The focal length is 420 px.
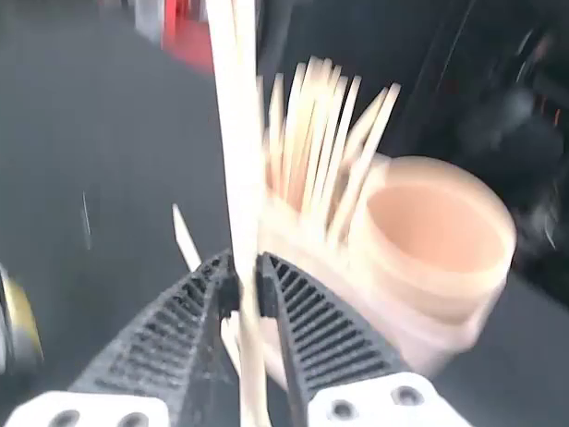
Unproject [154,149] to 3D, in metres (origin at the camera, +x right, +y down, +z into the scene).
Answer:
(-0.145, -0.072, 0.465)

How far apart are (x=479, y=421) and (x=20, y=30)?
711mm

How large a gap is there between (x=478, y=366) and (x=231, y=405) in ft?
0.690

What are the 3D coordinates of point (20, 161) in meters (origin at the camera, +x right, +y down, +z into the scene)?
(-0.268, -0.053, 0.423)

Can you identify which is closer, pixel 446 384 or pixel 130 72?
pixel 446 384

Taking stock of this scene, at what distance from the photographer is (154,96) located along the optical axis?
52.8cm

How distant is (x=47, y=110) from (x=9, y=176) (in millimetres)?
108

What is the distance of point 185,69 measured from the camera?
0.578 meters

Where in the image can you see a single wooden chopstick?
[234, 129]

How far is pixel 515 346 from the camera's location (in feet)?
1.248

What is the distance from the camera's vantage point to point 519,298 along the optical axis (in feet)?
1.363

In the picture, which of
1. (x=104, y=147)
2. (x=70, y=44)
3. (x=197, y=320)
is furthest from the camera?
(x=70, y=44)

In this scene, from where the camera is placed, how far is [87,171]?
0.428 meters

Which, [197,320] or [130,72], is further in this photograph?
[130,72]

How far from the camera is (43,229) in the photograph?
374 mm

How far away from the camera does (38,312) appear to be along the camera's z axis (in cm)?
32.3

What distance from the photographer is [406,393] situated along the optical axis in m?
0.079

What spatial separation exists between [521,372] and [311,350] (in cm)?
35.3
